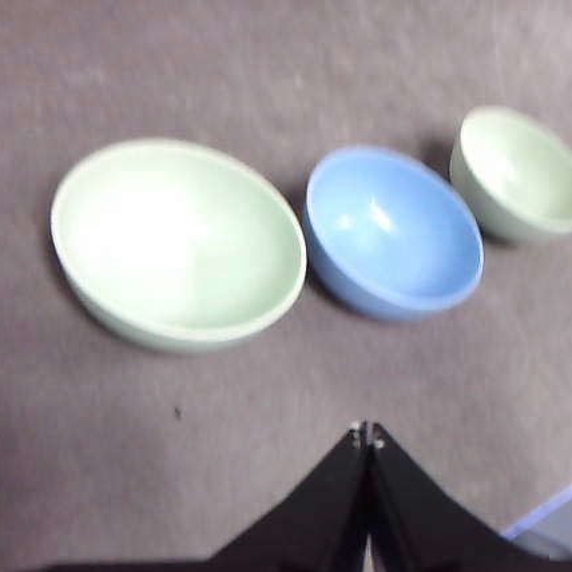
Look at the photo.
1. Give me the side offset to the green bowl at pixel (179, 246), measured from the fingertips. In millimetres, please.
It comes to 121 millimetres to the left.
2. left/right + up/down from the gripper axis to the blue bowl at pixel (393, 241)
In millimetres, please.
The sideways and vertical offset from the gripper's axis to the blue bowl at pixel (393, 241) is 21 millimetres to the right and 36 millimetres down.
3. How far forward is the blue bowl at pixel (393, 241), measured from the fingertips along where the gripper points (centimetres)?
The blue bowl at pixel (393, 241) is 35.5 centimetres ahead.
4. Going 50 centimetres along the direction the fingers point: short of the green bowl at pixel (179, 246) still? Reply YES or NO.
NO
